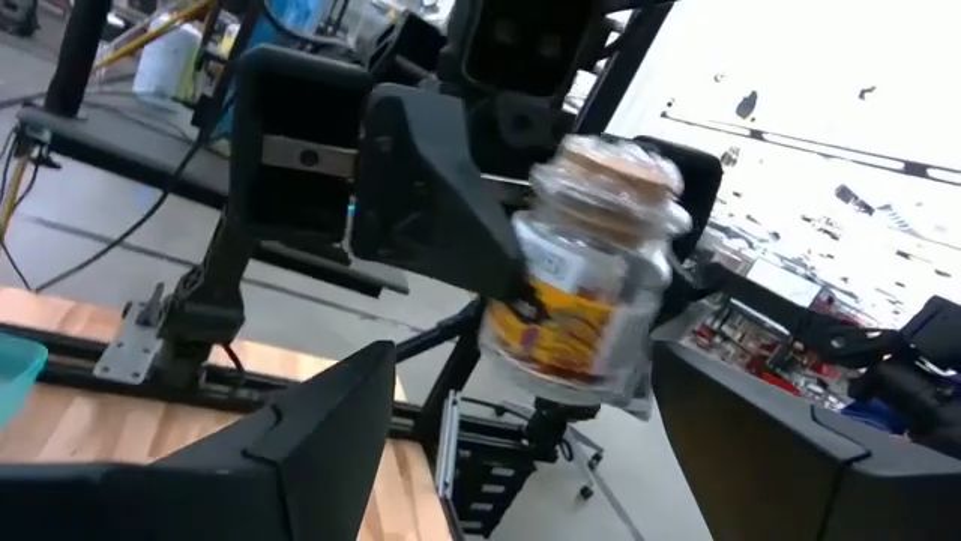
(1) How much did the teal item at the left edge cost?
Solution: I can't tell its price from the photo.
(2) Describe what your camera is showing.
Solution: Another black robotic gripper is holding a clear, plastic-wrapped container with a yellow label above the floor, beside a wooden tabletop, with your own dark gripper fingers in the foreground and a cluttered workspace behind.
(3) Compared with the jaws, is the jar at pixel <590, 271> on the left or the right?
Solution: Hmm, right.
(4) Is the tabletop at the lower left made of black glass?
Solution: No, it's light-coloured wood.
